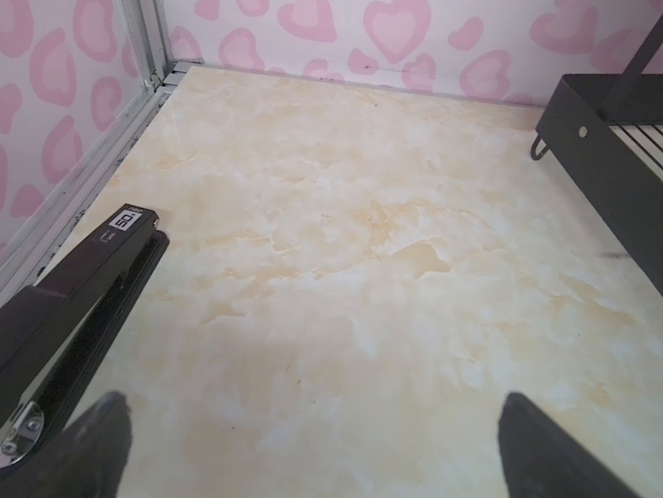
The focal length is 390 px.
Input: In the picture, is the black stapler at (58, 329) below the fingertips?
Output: no
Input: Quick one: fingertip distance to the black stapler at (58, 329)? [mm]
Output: about 161 millimeters
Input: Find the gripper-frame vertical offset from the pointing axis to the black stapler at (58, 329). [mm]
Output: down 56 millimeters
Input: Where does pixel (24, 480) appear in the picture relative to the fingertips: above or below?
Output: below
